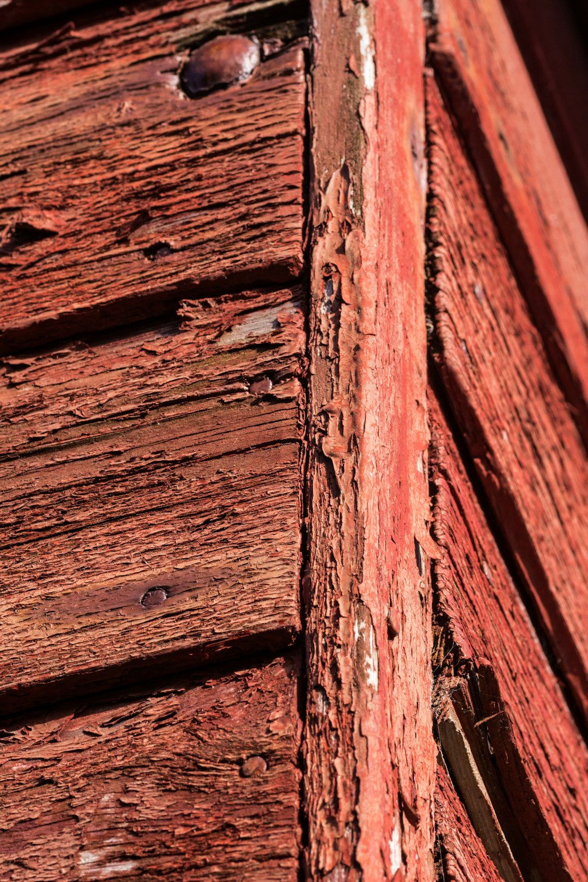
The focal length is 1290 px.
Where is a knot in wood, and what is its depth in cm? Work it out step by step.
Pixel: (220, 63)
Opposite edges: (181, 84), (259, 44)
Apparent size = sqrt((259 - 181)^2 + (84 - 44)^2) = 88 px
Actual size: about 2.5 cm
Distance from the camera = focal length * actual size / apparent size = 1290 * 2.5 / 88 = 36.6 cm
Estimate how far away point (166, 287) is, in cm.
33.9
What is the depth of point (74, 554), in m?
0.313
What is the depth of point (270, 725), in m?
0.276
